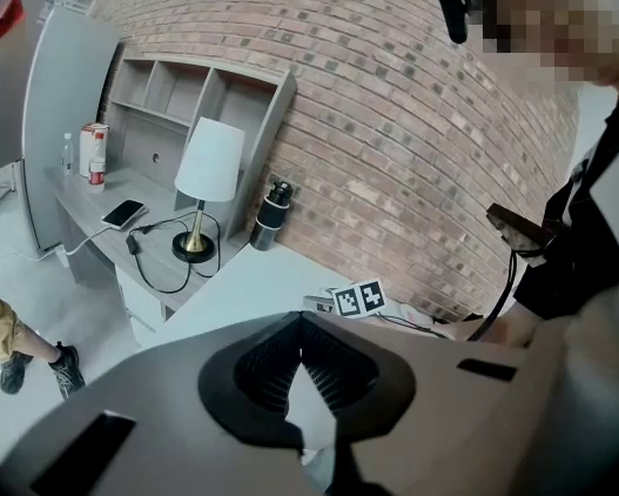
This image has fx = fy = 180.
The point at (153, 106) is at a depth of 433 millimeters.
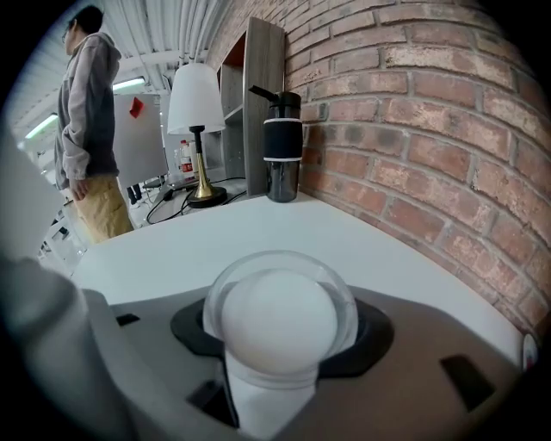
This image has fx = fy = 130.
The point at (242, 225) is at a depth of 239 millimeters.
